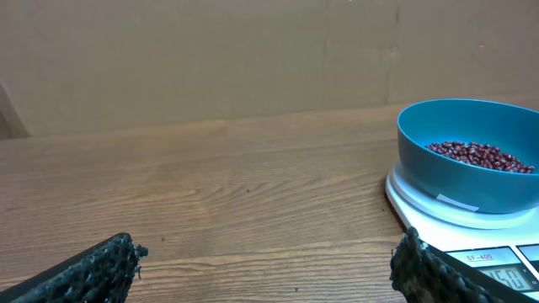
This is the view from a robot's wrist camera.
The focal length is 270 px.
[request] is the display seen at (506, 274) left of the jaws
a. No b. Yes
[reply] a
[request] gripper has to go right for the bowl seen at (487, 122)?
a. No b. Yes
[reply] b
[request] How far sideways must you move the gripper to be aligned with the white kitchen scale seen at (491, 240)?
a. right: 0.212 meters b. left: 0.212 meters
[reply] a
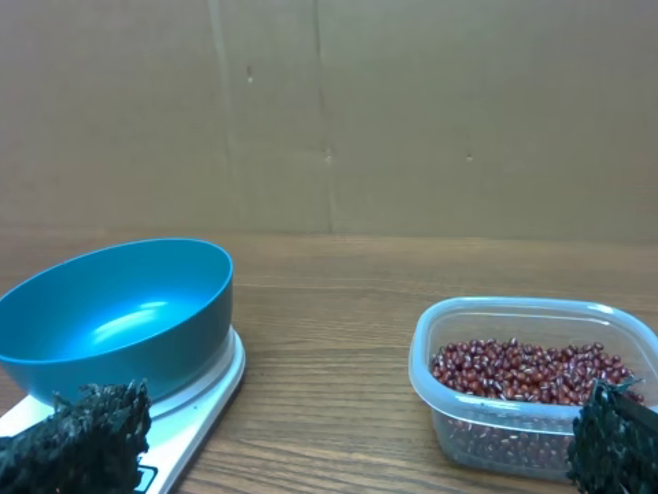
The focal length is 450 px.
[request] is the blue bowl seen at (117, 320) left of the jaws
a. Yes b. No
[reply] a
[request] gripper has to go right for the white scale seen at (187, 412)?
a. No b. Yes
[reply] a
